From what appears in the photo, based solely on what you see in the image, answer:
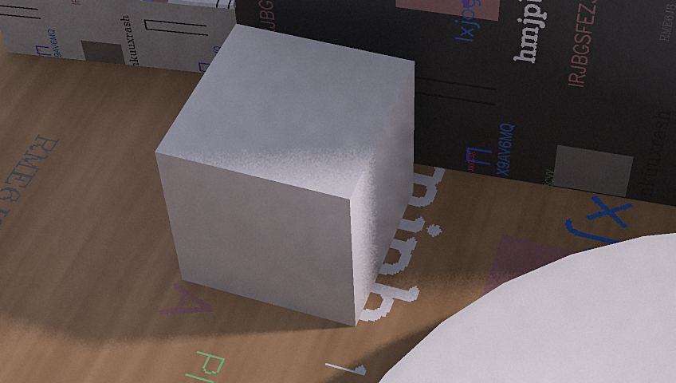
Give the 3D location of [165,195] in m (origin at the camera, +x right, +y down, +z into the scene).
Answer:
(-0.044, 0.001, 0.306)

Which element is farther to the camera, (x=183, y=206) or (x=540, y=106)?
(x=540, y=106)

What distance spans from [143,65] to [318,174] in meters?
0.12

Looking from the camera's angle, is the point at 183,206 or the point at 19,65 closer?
the point at 183,206

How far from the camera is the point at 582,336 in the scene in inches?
11.61

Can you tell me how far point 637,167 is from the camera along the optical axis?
0.34m

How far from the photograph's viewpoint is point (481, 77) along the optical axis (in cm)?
32.5

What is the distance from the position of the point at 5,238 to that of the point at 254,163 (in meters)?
0.09

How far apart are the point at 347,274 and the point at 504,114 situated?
0.07 meters

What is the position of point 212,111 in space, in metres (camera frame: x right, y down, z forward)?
(-0.031, -0.020, 0.303)

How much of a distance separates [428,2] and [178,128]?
0.07 m

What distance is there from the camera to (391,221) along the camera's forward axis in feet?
1.08

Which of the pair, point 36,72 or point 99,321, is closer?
point 99,321

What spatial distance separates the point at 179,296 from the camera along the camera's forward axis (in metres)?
0.33

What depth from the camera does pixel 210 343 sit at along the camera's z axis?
1.040 ft

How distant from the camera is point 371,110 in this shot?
301 millimetres

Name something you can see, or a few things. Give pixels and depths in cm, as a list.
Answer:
- cube (291, 171): 28.8 cm

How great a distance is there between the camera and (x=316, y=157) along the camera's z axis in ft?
0.95
